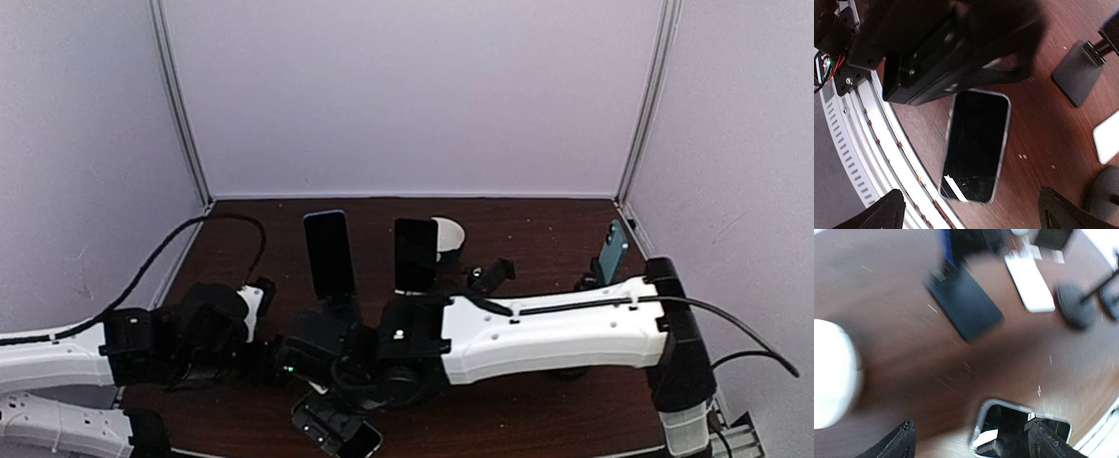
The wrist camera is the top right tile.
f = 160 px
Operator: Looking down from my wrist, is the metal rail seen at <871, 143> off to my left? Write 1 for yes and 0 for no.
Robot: 1
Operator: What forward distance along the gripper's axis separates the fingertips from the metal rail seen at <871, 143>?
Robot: Looks like 11 cm.
